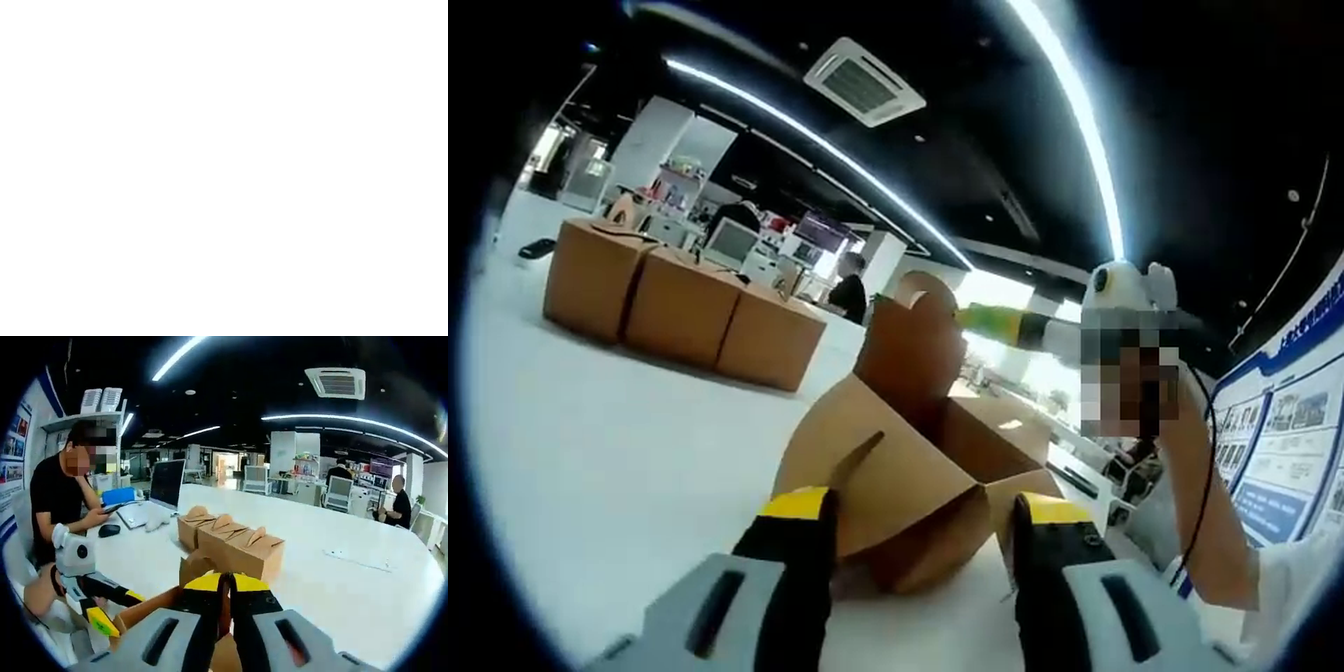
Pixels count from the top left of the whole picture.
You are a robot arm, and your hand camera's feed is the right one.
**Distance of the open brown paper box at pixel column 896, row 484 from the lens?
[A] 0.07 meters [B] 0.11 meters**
[B] 0.11 meters

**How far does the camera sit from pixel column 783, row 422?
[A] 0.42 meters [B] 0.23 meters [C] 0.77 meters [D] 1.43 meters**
[B] 0.23 meters

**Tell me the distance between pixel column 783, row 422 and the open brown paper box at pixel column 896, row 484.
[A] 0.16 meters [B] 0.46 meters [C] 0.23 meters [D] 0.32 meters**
[A] 0.16 meters

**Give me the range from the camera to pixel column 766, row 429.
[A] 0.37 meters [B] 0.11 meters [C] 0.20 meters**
[C] 0.20 meters

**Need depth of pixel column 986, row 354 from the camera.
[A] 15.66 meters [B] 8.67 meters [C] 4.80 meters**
[C] 4.80 meters

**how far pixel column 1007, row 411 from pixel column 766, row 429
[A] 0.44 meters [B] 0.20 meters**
[B] 0.20 meters

